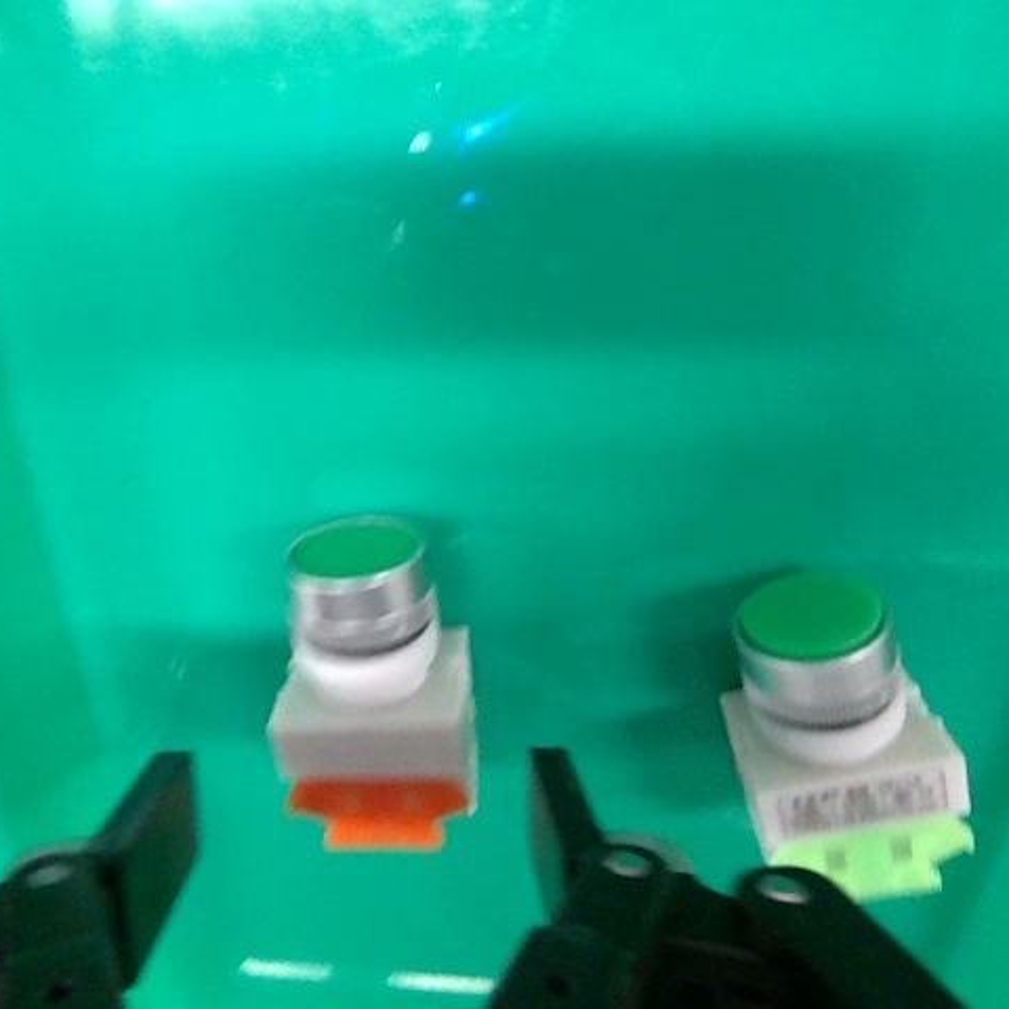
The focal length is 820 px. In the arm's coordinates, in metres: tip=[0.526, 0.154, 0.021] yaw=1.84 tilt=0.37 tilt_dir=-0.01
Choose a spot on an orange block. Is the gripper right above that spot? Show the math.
Orange block: at (371, 705)
Spot straight below the gripper: (363, 819)
Gap right in the image ≈ 0.002 m
Gap up in the image ≈ 0.026 m
Image right, in the arm's axes = (cos(yaw), sin(yaw)) = (cos(1.84), sin(1.84)) = (-0.266, 0.964)
Image up, in the arm's axes = (-sin(yaw), cos(yaw)) = (-0.964, -0.266)
Move = gap right × image right + gap up × image up = 0.002 × (-0.266, 0.964) + 0.026 × (-0.964, -0.266) = (-0.026, -0.005) m
Target = tip + move = (0.526, 0.154) + (-0.026, -0.005) = (0.500, 0.149) m
Length of the move = √((-0.026)² + (-0.005)²) = 0.026 m
Lined up (within 0.02 m)? 0.026 ≥ 0.02, so no
